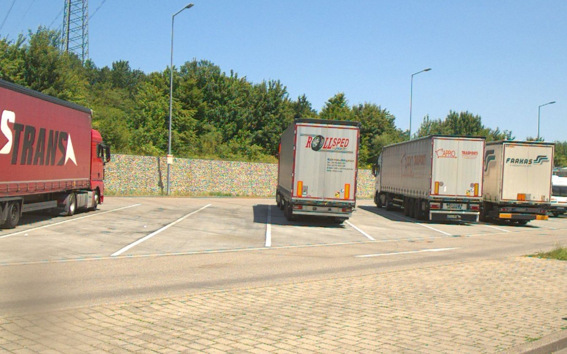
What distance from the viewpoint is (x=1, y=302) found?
28.4 feet

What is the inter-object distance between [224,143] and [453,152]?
28929mm

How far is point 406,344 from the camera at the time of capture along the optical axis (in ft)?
21.1

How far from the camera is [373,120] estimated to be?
7135 centimetres

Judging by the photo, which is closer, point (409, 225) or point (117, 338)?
point (117, 338)

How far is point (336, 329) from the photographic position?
699 cm

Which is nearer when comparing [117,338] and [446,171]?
[117,338]

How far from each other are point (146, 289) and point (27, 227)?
40.0 feet

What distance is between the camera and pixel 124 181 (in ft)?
151

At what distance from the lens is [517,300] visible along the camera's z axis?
925 cm

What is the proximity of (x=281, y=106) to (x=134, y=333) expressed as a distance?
57.4 m

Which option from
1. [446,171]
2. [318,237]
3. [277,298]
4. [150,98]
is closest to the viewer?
[277,298]

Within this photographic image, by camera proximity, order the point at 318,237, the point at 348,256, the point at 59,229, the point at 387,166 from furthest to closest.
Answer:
1. the point at 387,166
2. the point at 318,237
3. the point at 59,229
4. the point at 348,256

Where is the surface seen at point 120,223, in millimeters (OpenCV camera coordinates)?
(-5650, 1558, 23720)

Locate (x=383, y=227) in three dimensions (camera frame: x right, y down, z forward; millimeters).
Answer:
(4066, 1968, 27914)

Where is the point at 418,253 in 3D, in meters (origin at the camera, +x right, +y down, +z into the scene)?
(3.39, 1.83, 17.16)

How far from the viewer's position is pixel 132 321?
7.08 meters

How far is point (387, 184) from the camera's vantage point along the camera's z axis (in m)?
43.1

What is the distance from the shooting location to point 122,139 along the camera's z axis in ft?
159

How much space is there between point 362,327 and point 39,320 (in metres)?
3.32

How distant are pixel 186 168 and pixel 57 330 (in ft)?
144

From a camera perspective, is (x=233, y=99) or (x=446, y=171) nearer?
(x=446, y=171)

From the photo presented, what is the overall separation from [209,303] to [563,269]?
7730mm
